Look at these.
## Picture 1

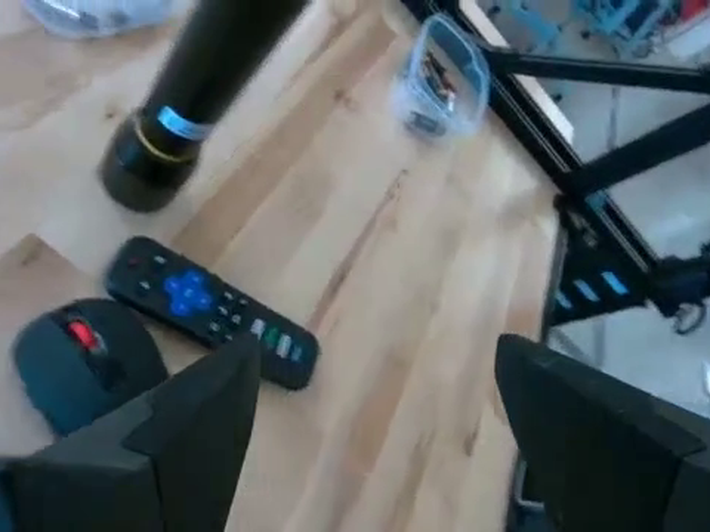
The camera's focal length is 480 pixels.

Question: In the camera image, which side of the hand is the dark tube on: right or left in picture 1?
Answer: left

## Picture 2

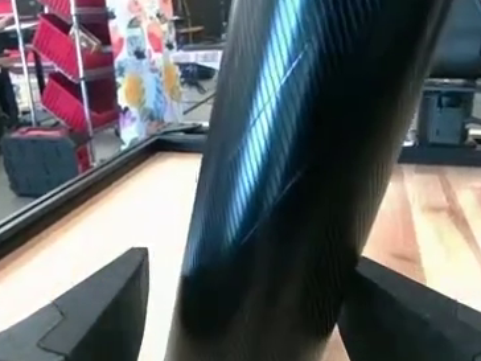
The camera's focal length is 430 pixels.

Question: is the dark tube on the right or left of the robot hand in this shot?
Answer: right

